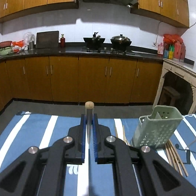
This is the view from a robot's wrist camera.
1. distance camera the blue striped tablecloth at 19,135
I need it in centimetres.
Close to 32.4 cm.
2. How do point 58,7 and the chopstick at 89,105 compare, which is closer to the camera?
That's the chopstick at 89,105.
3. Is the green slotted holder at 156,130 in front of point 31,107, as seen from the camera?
yes
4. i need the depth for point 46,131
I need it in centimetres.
Close to 37.1 cm.
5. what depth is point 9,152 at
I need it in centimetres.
It's roughly 25.0 cm from the lens.
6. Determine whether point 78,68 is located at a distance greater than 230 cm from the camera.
no
